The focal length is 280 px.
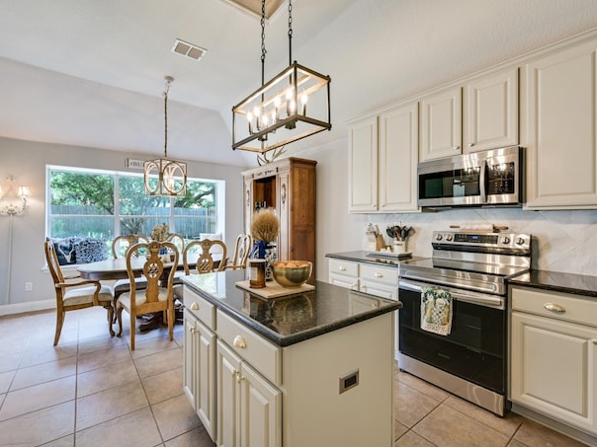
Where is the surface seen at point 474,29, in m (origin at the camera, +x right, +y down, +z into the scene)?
(1.38, -1.52, 2.21)

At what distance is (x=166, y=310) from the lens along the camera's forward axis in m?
3.33

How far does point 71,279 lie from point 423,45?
4.76 m

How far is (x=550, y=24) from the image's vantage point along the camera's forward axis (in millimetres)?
1995

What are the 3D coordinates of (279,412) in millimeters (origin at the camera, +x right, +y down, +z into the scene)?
(-73, 722, 1085)

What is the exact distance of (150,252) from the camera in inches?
120

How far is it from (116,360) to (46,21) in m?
3.28

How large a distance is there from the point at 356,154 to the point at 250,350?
276 cm

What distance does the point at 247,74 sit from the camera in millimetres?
3617

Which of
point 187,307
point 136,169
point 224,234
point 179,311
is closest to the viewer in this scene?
point 187,307

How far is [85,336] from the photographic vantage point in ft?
11.1

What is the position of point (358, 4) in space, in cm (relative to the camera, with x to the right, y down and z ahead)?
(51, -186, 239)

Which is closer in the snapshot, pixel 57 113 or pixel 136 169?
pixel 57 113

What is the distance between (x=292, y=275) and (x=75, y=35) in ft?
10.9

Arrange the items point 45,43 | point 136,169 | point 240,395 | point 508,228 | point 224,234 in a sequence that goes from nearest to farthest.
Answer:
point 240,395 → point 508,228 → point 45,43 → point 136,169 → point 224,234

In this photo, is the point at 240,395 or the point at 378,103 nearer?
the point at 240,395

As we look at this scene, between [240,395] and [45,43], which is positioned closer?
[240,395]

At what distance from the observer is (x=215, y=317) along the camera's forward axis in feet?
5.19

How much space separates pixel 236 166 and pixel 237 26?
150 inches

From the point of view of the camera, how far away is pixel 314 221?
15.0 ft

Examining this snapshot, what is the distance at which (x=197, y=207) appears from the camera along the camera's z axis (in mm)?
6159

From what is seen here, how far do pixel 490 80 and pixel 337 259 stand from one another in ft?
7.10

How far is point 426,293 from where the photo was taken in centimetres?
234
